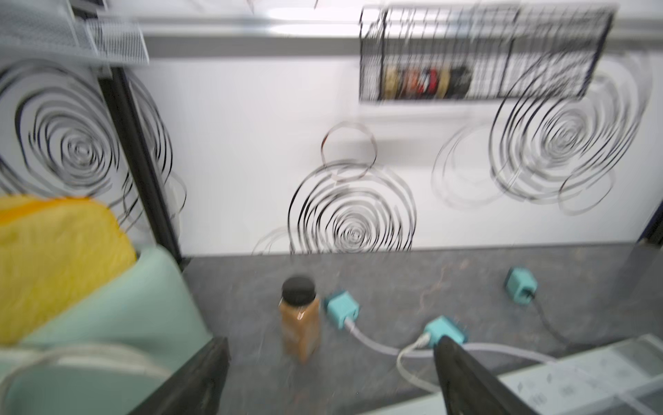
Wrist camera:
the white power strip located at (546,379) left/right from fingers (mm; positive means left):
-254
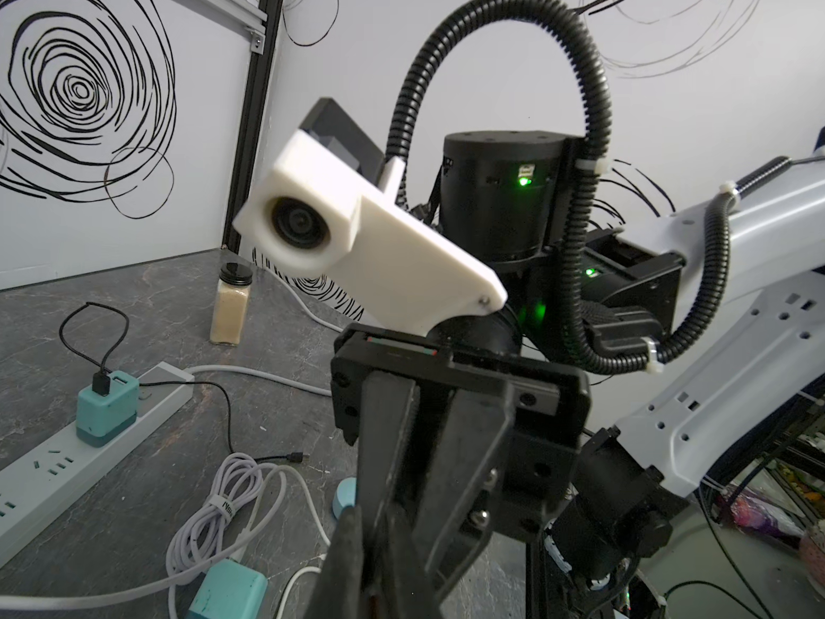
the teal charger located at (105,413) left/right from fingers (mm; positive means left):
215
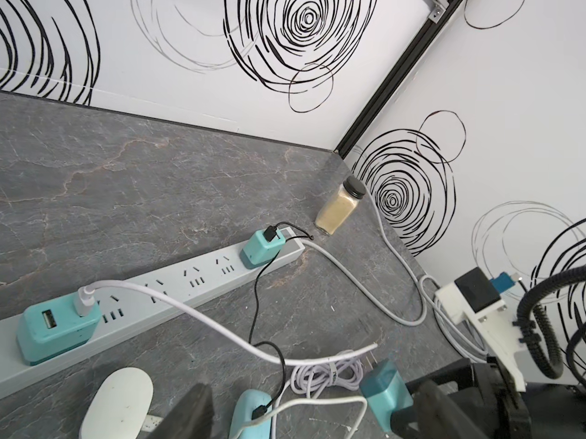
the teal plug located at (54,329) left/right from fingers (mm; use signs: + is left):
170
